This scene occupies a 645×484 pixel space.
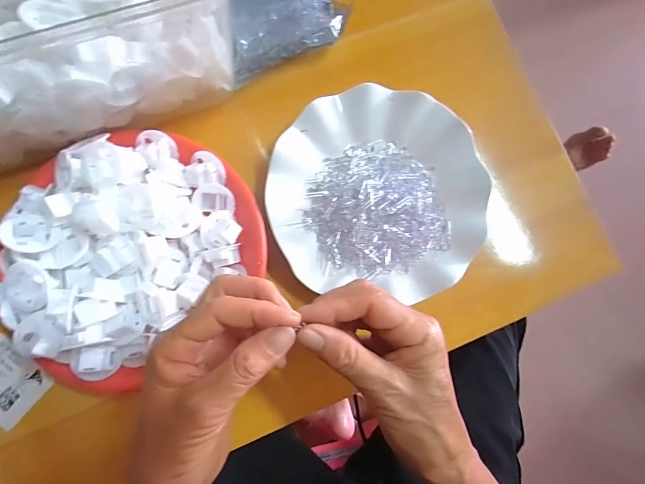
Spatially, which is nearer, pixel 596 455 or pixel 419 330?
pixel 419 330

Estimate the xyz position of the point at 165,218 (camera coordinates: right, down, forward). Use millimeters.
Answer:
(-114, -17, 258)

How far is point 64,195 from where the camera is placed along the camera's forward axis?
24.7cm

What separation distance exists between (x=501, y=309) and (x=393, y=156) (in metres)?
0.25

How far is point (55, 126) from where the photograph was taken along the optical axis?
25.6 cm

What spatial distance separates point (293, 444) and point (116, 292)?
281 millimetres

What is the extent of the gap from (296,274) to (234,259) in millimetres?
51

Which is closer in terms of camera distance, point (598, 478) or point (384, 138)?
point (384, 138)

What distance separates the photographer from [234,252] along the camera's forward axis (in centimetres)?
28.4

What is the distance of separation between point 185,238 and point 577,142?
2.704ft

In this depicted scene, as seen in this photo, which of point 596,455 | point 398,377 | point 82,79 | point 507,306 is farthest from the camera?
point 596,455

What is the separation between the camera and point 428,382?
0.656ft

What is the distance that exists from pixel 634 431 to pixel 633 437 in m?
0.02

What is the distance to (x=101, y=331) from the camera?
24.7 cm

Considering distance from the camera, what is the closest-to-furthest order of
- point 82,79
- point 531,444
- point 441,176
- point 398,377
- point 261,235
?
point 398,377, point 82,79, point 261,235, point 441,176, point 531,444

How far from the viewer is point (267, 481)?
15.76 inches

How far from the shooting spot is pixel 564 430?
108.7 centimetres

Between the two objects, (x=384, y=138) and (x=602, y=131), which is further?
(x=602, y=131)

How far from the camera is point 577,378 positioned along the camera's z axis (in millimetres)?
1012

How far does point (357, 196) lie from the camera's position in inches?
11.48

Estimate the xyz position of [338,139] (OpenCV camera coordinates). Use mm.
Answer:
(14, -91, 315)

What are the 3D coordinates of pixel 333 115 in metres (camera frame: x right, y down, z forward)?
(0.010, -0.109, 0.308)

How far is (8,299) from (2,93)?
13.1cm
